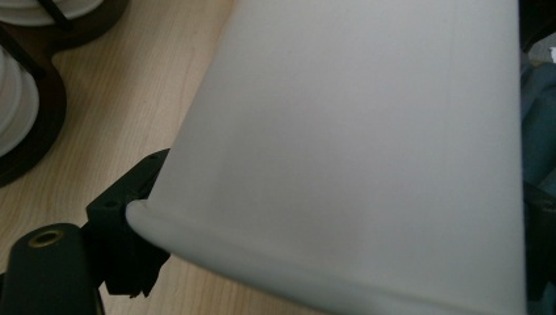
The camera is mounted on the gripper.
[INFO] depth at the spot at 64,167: 17.4 centimetres
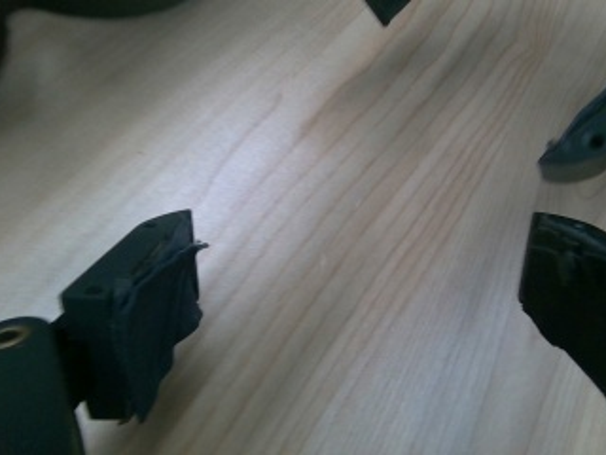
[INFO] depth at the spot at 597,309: 6.6 centimetres
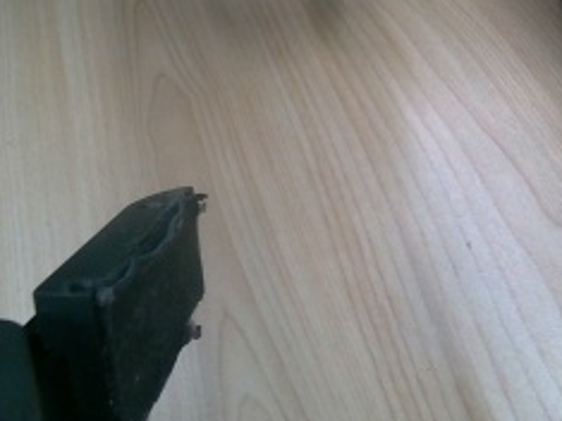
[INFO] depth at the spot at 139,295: 7.4 centimetres
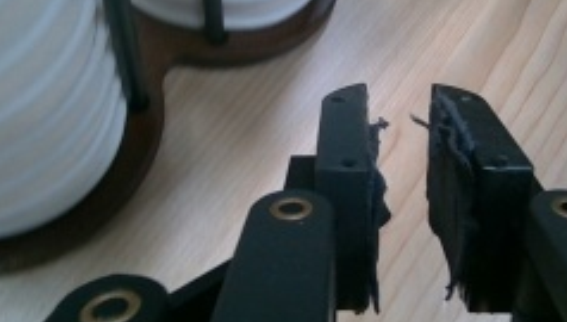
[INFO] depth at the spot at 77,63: 12.6 centimetres
